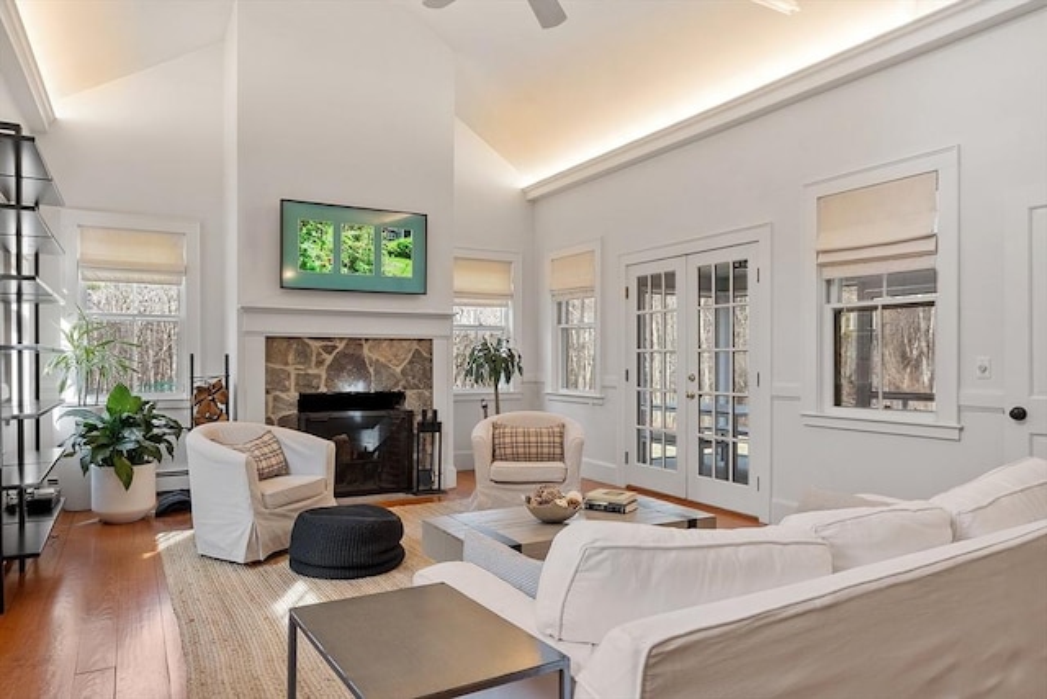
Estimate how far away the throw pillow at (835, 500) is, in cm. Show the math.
Opposite edges: (795, 510), (885, 503)
Real size ≈ 38.0 cm
Size in the image = √((885 - 795)² + (510 - 503)²) = 90 px
Focal length ≈ 720 px
Distance = focal length · real size / size in the image = 720 · 38.0 / 90 = 304.0 cm
